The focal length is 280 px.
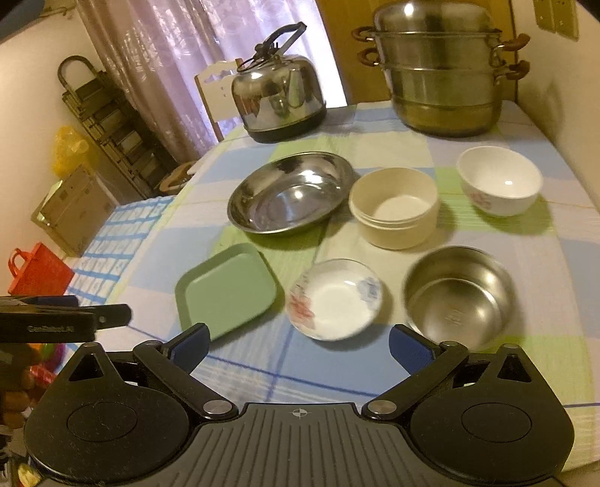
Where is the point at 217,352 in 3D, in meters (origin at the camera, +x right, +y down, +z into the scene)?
(-0.097, 0.111, 0.313)

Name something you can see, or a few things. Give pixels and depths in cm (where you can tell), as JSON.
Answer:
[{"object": "checked tablecloth", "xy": [544, 270]}, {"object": "floral saucer", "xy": [336, 298], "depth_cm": 31.3}]

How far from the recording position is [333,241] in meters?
0.374

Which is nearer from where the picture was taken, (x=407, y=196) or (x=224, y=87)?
(x=407, y=196)

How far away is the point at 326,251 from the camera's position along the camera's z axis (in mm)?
368

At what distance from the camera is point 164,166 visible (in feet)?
7.267

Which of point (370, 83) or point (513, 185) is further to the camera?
point (370, 83)

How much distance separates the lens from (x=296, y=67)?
523 mm

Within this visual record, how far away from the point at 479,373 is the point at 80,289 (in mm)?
1485

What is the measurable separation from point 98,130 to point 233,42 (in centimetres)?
120.6

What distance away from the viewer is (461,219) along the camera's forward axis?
32.8 cm

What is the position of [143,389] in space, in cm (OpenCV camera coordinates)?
(-3.9, 3.3, 5.7)

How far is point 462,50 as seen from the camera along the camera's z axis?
0.308m

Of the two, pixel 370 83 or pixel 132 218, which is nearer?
pixel 370 83

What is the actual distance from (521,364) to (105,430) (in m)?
0.113

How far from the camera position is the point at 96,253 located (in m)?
1.206

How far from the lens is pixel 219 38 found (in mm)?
1242

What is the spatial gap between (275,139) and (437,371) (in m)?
0.663
